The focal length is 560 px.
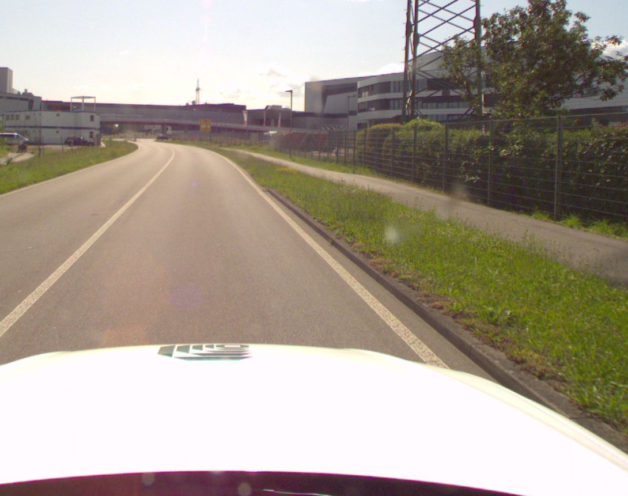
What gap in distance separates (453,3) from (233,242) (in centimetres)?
2515

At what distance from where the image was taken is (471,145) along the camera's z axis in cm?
1614

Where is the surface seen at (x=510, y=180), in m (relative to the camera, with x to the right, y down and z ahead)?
(4.43, -1.66, 14.33)

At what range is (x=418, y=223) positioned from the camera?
957 centimetres

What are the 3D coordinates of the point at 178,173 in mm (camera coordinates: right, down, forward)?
(-5551, -2913, 22070)

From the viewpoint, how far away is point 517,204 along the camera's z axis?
42.9 feet

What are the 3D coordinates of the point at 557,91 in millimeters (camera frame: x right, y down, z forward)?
(6046, -4047, 15461)

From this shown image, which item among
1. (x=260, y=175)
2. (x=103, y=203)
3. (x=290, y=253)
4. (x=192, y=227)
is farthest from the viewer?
(x=260, y=175)

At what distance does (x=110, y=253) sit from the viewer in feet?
22.9

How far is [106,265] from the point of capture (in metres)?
6.45

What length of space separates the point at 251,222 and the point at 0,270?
4767 millimetres

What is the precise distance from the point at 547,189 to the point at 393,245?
693cm

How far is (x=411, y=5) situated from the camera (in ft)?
95.5

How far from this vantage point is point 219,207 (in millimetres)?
11853

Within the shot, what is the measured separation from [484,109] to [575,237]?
24.0 feet

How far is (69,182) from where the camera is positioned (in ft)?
56.2

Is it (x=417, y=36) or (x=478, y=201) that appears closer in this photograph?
(x=478, y=201)

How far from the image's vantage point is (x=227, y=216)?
417 inches

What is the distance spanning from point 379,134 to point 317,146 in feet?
52.2

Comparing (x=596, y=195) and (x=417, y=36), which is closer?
(x=596, y=195)

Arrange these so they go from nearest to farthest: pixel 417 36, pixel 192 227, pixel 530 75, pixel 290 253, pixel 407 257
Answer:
pixel 407 257 → pixel 290 253 → pixel 192 227 → pixel 530 75 → pixel 417 36

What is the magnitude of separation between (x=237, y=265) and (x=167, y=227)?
2853 mm

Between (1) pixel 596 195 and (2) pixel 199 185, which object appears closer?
(1) pixel 596 195
